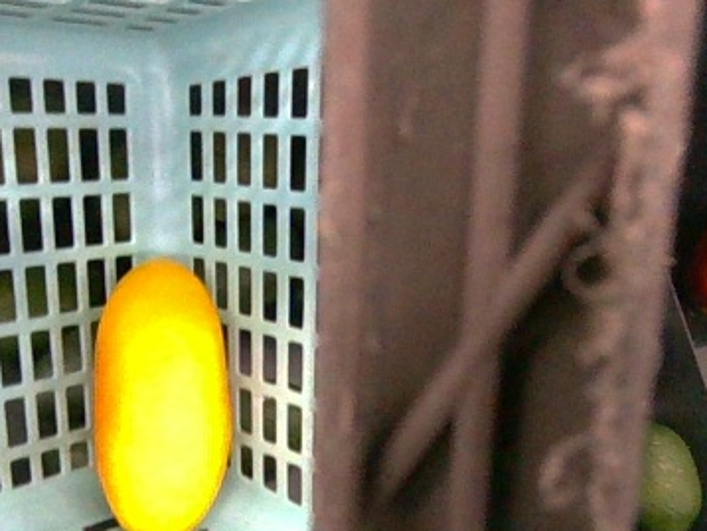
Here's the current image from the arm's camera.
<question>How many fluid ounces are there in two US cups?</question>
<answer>Two US cups hold 16 US fluid ounces.</answer>
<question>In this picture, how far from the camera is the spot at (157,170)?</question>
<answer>I'd estimate 318 millimeters.</answer>
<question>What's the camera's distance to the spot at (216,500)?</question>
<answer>Estimated at 332 millimeters.</answer>
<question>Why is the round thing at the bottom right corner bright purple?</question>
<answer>It isn't purple; the round thing at the bottom right is green.</answer>
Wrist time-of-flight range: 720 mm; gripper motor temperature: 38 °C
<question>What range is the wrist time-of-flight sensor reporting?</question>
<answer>The wrist time-of-flight sensor reports a range of 720 mm.</answer>
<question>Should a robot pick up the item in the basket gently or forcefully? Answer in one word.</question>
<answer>Gently</answer>
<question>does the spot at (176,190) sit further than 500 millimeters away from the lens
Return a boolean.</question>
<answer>False</answer>
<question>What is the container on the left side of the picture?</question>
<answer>A pale blue plastic basket</answer>
